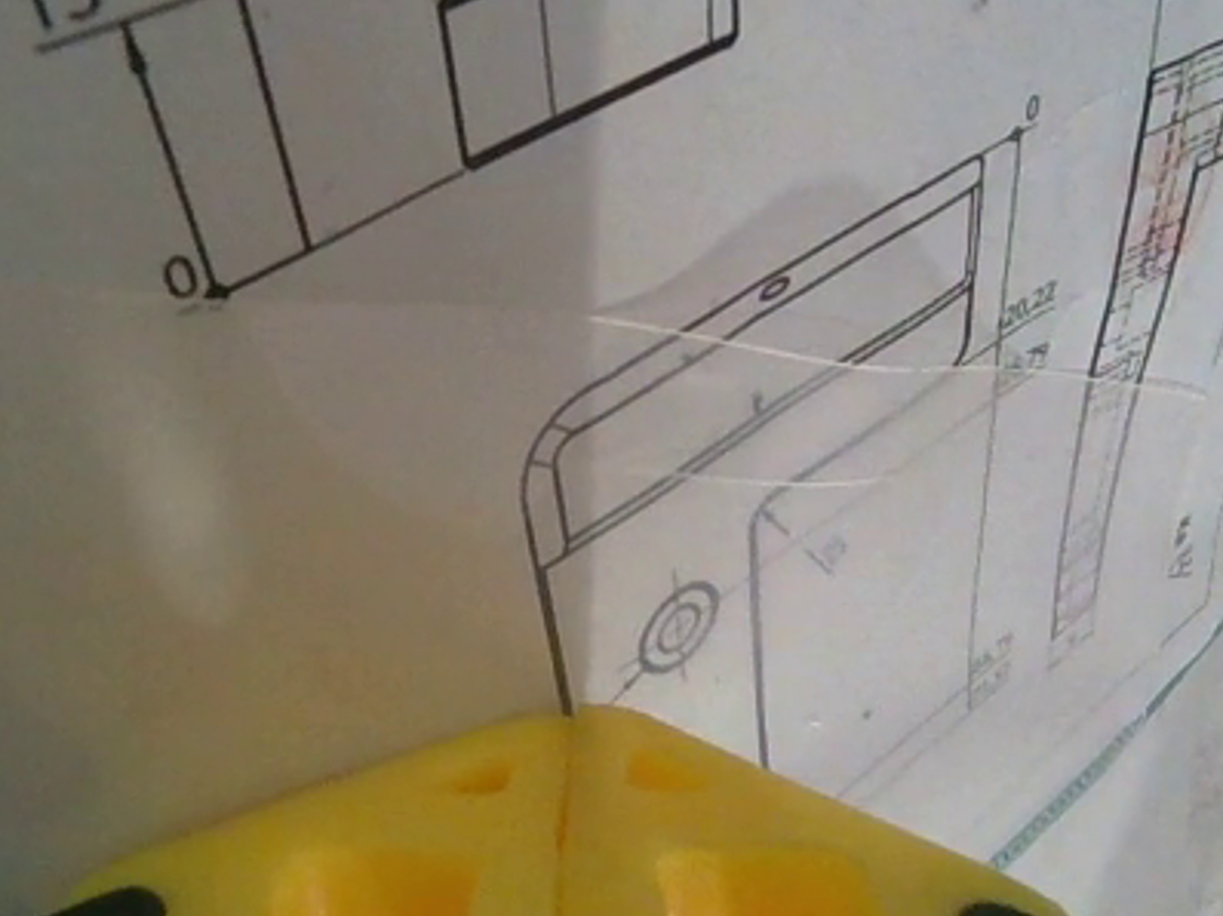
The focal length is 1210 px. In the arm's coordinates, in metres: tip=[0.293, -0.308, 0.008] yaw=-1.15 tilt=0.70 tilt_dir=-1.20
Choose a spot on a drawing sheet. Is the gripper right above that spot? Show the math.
Drawing sheet: pixel (311, 222)
Spot straight below the gripper: (519, 736)
Offset right in the image ≈ -0.014 m
Offset up in the image ≈ 0.048 m
Image right, in the arm's axes = (cos(yaw), sin(yaw)) = (cos(-1.15), sin(-1.15)) = (0.408, -0.913)
Image up, in the arm's axes = (-sin(yaw), cos(yaw)) = (0.913, 0.408)
Move = offset right · image right + offset up · image up = -0.014 · (0.408, -0.913) + 0.048 · (0.913, 0.408) = (0.038, 0.032) m
Goal = tip + move = (0.293, -0.308) + (0.038, 0.032) = (0.331, -0.276) m
Length of the move = √(0.038² + 0.032²) = 0.050 m
Lined up (within 0.02 m)? 0.050 ≥ 0.02, so no
